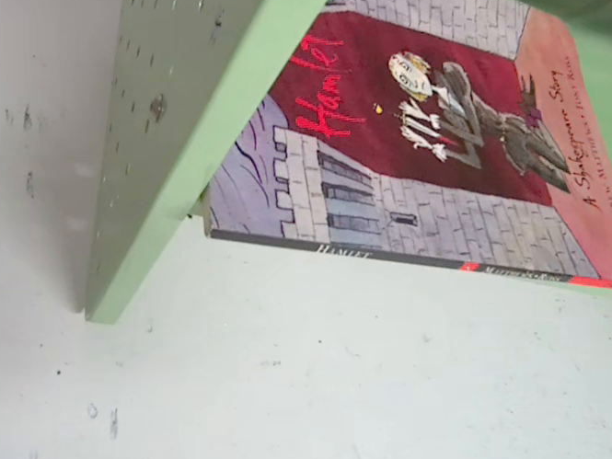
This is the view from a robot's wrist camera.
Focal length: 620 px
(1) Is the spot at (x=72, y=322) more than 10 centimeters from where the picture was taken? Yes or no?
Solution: Yes
